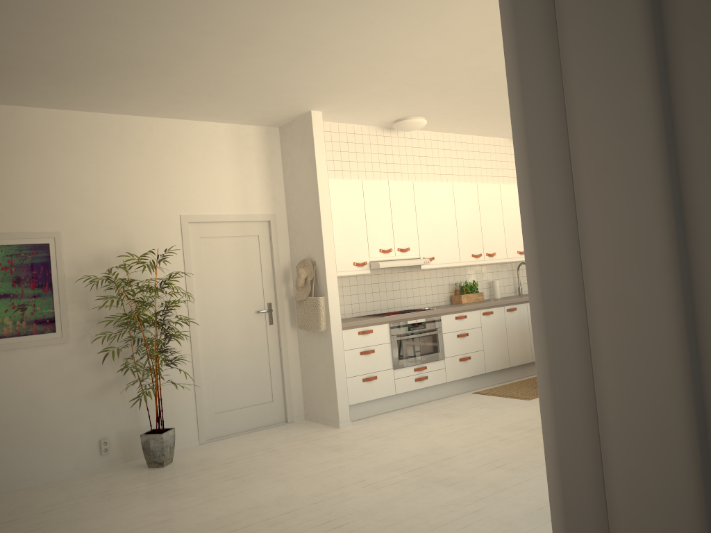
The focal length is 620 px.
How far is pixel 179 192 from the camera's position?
5.48 meters

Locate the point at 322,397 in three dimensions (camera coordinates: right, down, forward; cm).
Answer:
(-31, 127, 575)

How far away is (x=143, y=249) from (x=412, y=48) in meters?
2.77

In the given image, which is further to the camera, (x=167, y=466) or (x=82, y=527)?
(x=167, y=466)

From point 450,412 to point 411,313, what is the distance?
105 centimetres

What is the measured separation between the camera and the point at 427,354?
6.27 meters

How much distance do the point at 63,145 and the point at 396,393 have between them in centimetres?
369

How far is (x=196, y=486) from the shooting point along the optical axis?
4222 mm

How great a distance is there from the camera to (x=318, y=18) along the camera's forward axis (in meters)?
3.70

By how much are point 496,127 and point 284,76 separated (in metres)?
3.15

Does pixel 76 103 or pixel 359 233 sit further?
pixel 359 233

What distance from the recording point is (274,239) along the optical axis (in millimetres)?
5991

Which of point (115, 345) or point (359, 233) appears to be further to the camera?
point (359, 233)

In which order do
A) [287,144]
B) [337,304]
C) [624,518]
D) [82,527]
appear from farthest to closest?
[287,144] → [337,304] → [82,527] → [624,518]

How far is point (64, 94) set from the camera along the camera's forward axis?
4.60 meters

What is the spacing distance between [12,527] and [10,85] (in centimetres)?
294

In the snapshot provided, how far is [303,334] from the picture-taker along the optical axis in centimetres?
596

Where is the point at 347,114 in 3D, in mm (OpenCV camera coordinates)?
(-76, -1410, 5872)

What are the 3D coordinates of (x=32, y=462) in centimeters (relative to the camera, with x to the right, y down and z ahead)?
(-243, 151, 464)

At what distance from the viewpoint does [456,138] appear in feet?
23.4

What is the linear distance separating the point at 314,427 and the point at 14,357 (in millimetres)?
2548

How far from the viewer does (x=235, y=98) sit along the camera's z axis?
16.7ft

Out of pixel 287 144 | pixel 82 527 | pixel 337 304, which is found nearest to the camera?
pixel 82 527
